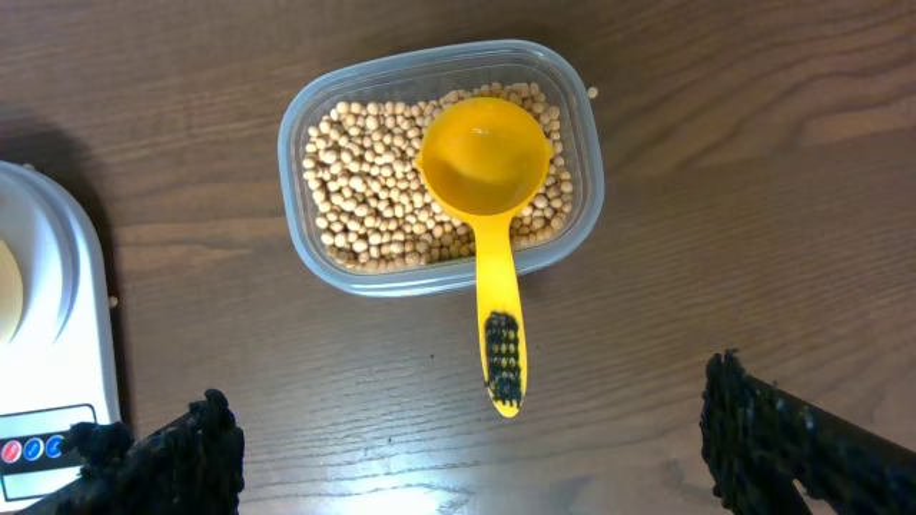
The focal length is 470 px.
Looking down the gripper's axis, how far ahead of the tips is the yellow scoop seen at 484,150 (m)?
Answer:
0.178 metres forward.
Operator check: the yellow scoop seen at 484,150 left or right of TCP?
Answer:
Should be right.
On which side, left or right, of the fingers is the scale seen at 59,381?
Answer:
Left, no doubt.
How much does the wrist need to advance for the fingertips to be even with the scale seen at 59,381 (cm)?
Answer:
15.3 centimetres along the approach axis.
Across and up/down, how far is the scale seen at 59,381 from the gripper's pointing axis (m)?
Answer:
Shift 0.245 metres left and 0.118 metres down.
